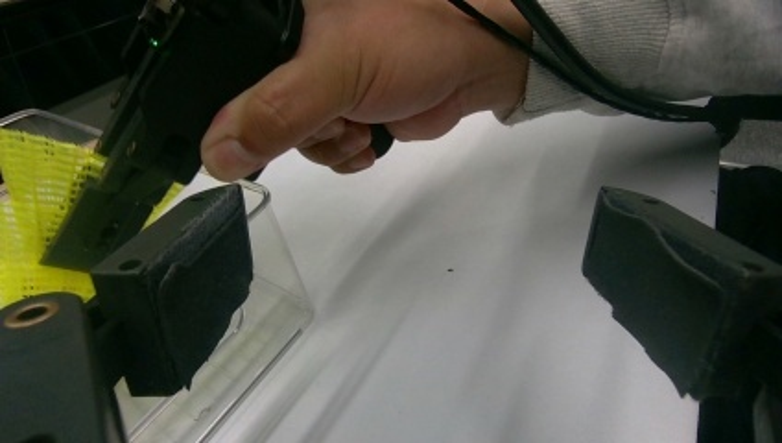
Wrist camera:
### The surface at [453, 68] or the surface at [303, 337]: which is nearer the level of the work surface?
surface at [303, 337]

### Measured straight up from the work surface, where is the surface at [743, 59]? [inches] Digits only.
3.0

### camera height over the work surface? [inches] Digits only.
6.4

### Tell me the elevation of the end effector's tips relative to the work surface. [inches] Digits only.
3.5

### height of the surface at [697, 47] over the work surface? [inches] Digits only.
3.4

